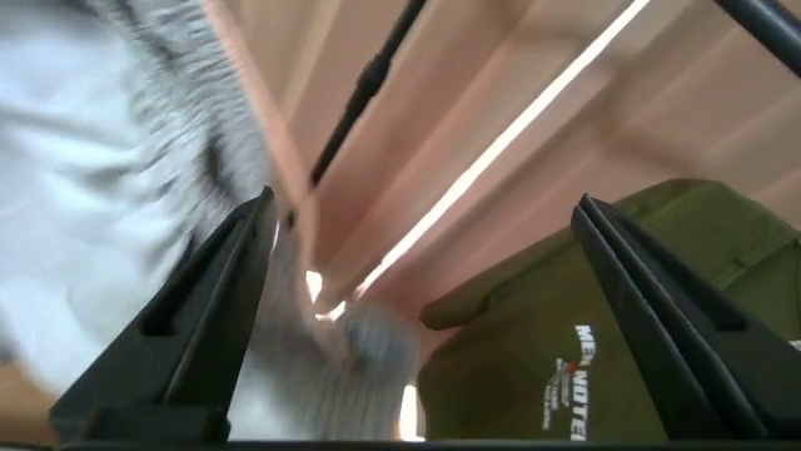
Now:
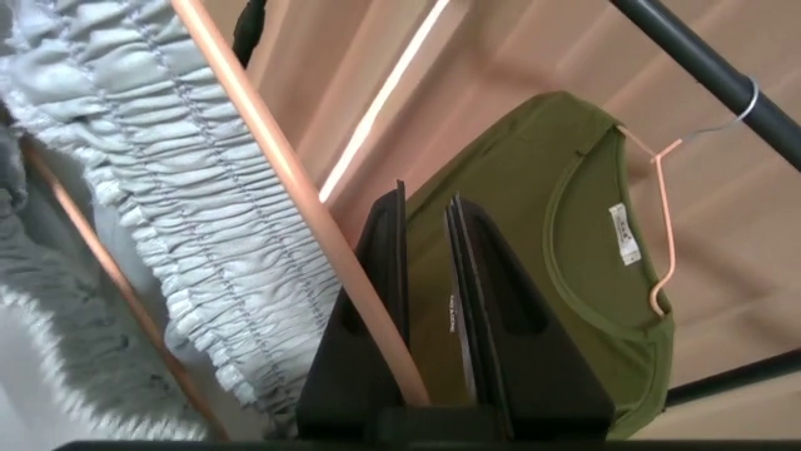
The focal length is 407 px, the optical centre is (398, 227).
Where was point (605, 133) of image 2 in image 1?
[781, 246]
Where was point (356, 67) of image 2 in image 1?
[467, 122]
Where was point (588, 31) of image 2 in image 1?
[754, 118]
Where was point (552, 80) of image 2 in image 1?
[695, 165]
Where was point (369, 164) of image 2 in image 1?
[464, 220]
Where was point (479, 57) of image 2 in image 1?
[610, 129]
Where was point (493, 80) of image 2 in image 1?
[621, 155]
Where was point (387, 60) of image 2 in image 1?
[503, 120]
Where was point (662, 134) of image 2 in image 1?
out of view
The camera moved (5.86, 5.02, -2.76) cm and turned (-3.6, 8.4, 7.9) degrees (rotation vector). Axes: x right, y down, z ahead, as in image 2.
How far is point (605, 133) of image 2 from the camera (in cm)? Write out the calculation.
Same point in image 1: (781, 246)
Lens distortion: small
Without the rotation = (781, 246) rotated by (3.6, -8.4, -7.9) degrees = (680, 177)
Parallax in x = 680 - 605 = 75 px
Pixels from centre = 680 - 398 = 282 px
Depth = (focal length * move right - pixels from centre * move ahead) / parallax = (407 * 5.86 - 282 * (-2.76)) / 75 = (2385.02 - (-778.32)) / 75 = 3163.34 / 75 = 42.2 cm
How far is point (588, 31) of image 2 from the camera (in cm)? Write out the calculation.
Same point in image 1: (754, 118)
Lens distortion: small
Without the rotation = (754, 118) rotated by (3.6, -8.4, -7.9) degrees = (649, 63)
Parallax in x = 649 - 588 = 61 px
Pixels from centre = 649 - 398 = 251 px
Depth = (focal length * move right - pixels from centre * move ahead) / parallax = (407 * 5.86 - 251 * (-2.76)) / 61 = (2385.02 - (-692.76)) / 61 = 3077.78 / 61 = 50.5 cm
